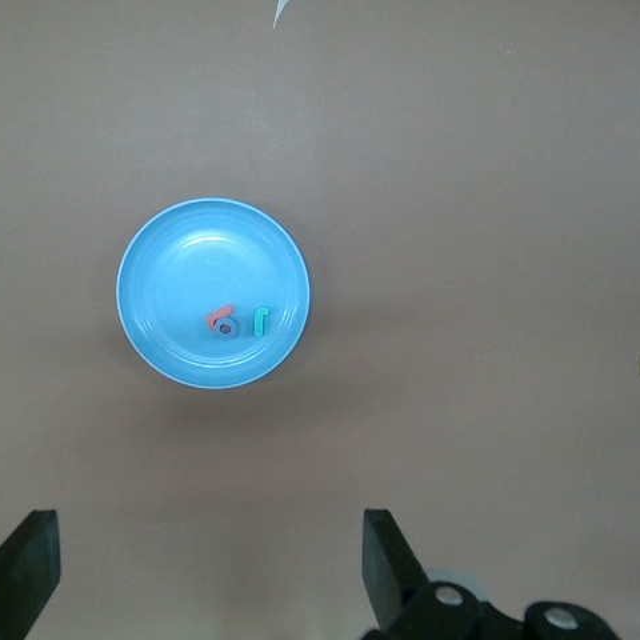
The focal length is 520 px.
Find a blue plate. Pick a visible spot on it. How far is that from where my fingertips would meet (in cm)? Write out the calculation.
Where the fingertips would meet: pixel (213, 521), depth ≈ 16.4 cm
Blue plate: pixel (212, 280), depth ≈ 54.1 cm
Ahead = object depth − fingertip depth = 54.1 − 16.4 = 37.7 cm
Right of the fingertips ≈ -2.4 cm
Down from the fingertips ≈ -10.9 cm
Distance = √(ahead² + right² + down²) = √(37.7² + (-2.4)² + (-10.9)²) = 39.3 cm
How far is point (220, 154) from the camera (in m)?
0.52
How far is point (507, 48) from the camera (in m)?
0.50
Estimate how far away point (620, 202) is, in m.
0.54
